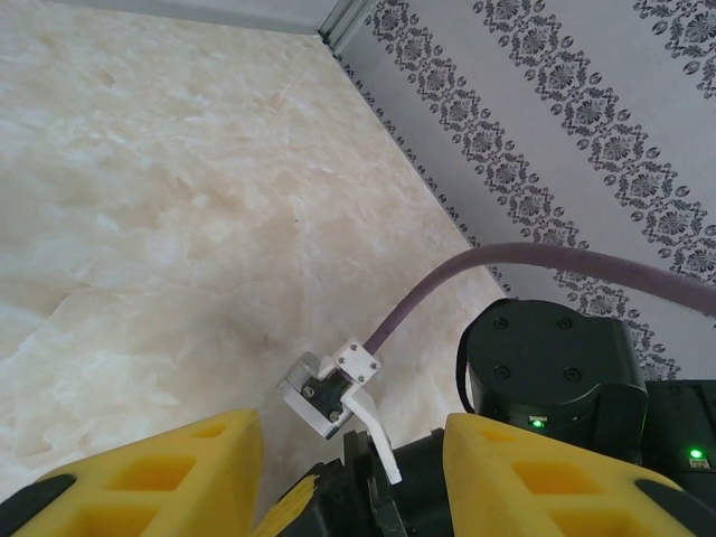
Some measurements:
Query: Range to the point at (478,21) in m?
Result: 0.612m, roughly.
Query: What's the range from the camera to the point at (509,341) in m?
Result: Estimated at 0.195m.
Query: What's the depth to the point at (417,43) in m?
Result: 0.667m, roughly.
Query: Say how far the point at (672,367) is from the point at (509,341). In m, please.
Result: Straight line: 0.578m.
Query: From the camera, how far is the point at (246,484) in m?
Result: It's roughly 0.083m from the lens.
